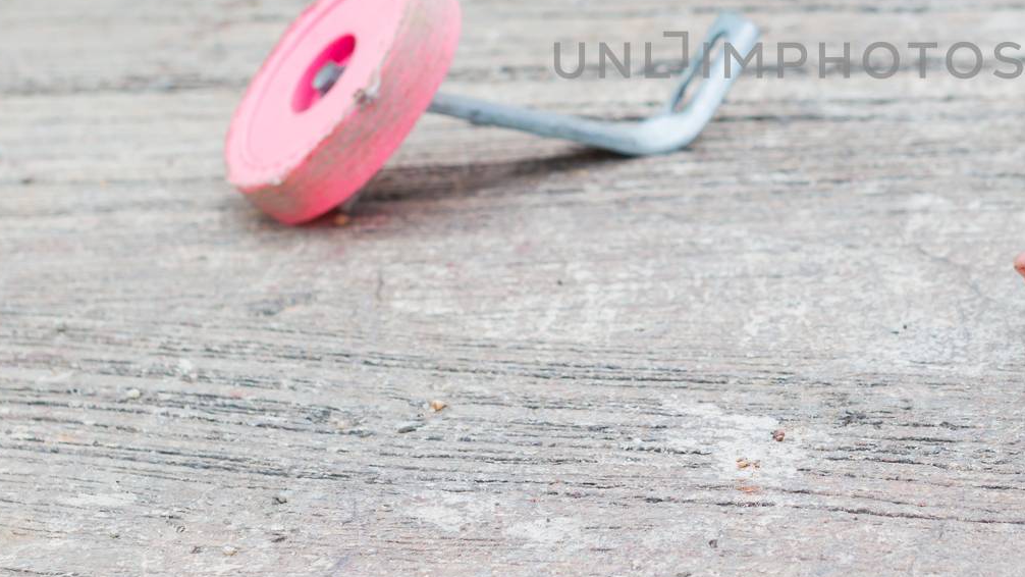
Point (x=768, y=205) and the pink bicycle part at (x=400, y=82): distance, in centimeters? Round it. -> ~13 cm
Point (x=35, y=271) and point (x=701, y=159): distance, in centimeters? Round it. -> ~22 cm
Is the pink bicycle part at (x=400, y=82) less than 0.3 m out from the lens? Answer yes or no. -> No
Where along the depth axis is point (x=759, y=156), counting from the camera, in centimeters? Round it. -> ~84 cm
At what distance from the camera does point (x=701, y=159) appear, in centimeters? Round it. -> ~84 cm
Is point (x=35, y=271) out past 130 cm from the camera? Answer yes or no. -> No
